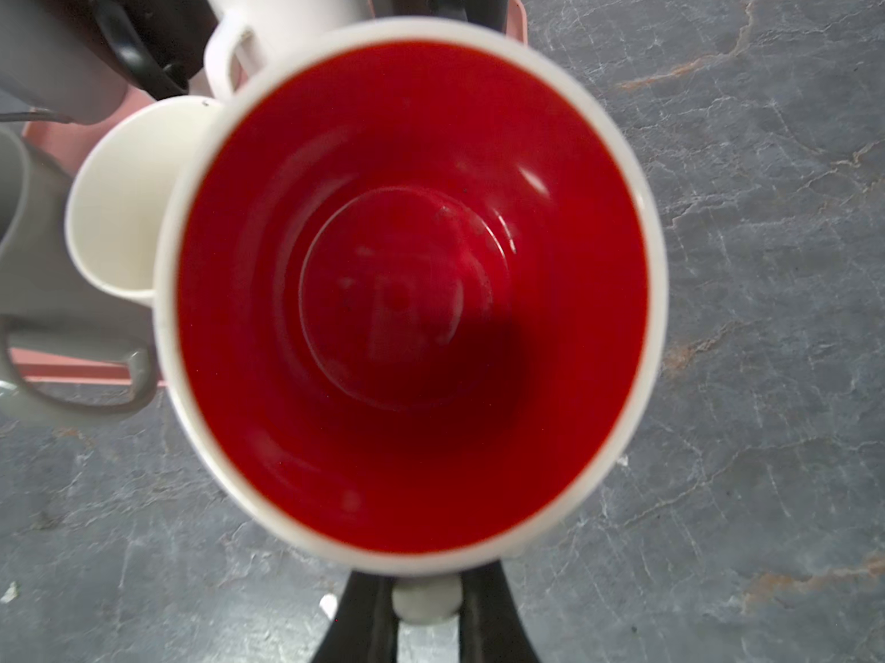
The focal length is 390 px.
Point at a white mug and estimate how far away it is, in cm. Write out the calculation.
Location: (132, 167)
Endpoints: (96, 287), (164, 100)
Size in pixels = √((164 - 96)² + (287 - 100)²) = 199 px
Physical size ≈ 7.6 cm
Distance = focal length × physical size / size in pixels = 390 × 7.6 / 199 = 14.9 cm
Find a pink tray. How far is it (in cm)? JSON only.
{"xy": [67, 141], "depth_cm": 30.3}
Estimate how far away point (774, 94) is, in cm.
23.8
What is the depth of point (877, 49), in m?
0.237
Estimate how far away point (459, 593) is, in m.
0.069
